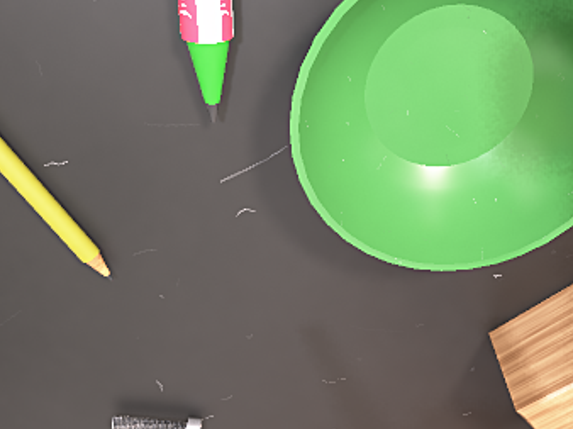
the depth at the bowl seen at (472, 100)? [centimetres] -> 25.9cm
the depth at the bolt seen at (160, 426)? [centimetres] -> 35.5cm
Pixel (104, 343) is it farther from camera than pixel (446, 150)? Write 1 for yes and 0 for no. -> 1
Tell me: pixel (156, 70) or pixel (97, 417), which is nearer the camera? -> Pixel (156, 70)
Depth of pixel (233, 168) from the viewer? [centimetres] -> 28.0cm
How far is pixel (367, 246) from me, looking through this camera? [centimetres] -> 25.3cm
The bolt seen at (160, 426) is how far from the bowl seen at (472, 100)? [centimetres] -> 23.6cm
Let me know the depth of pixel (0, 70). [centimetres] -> 26.0cm
